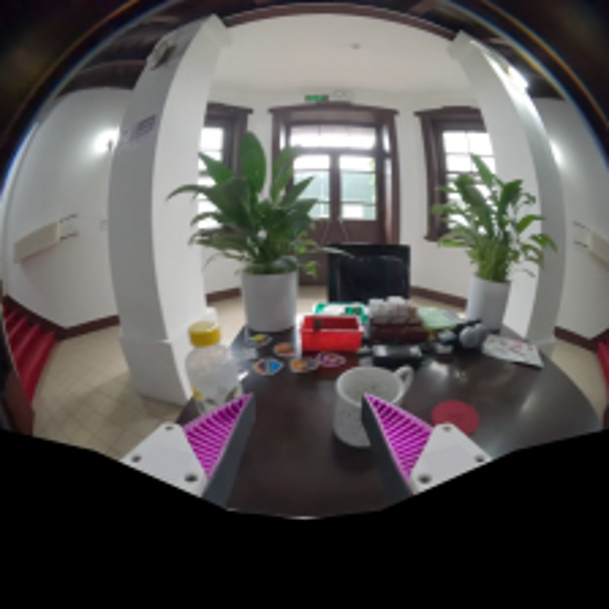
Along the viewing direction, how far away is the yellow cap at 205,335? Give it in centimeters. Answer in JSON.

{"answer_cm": 25.2}

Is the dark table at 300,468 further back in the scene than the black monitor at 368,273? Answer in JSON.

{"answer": false}

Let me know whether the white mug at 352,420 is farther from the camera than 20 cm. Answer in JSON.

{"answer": true}

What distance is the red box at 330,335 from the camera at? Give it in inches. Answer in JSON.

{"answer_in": 20.5}

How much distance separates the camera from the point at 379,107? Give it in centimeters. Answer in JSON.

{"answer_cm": 250.9}

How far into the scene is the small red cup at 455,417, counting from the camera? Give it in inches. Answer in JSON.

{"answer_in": 11.6}

